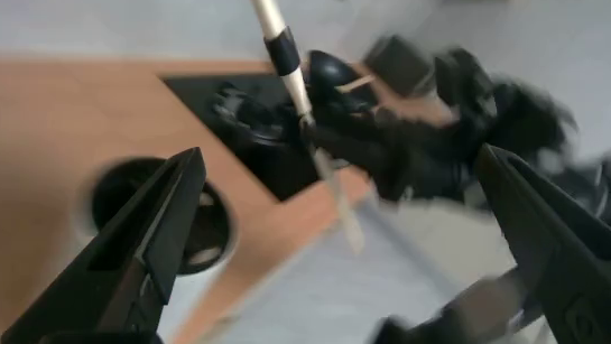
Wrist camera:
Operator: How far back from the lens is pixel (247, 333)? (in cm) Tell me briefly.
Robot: Pixel (247, 333) is at a depth of 147.4 cm.
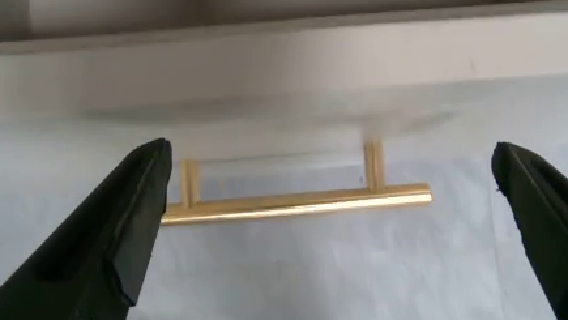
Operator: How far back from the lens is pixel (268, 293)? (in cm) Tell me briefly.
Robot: Pixel (268, 293) is at a depth of 55.8 cm.
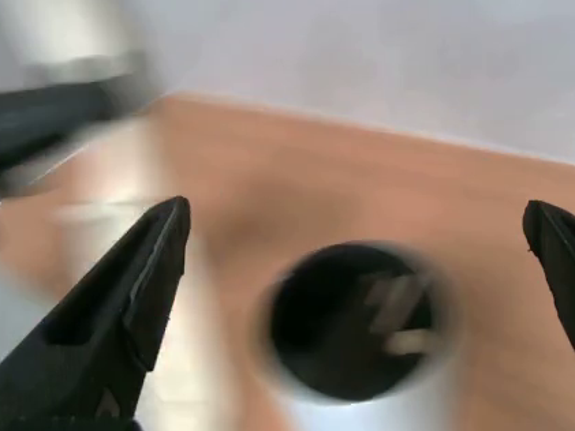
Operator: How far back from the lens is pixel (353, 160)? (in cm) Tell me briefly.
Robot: Pixel (353, 160) is at a depth of 84.8 cm.
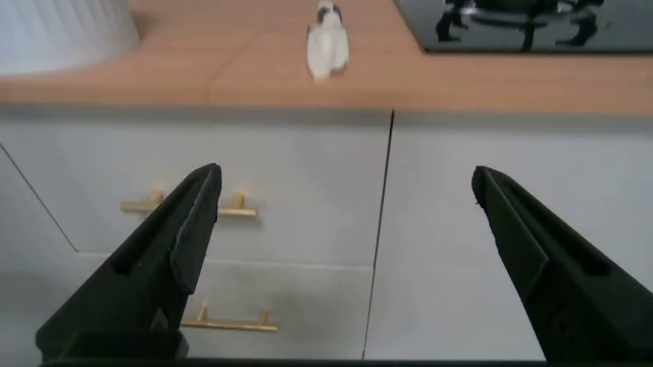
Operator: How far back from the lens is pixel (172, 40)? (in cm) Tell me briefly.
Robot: Pixel (172, 40) is at a depth of 38.2 cm.
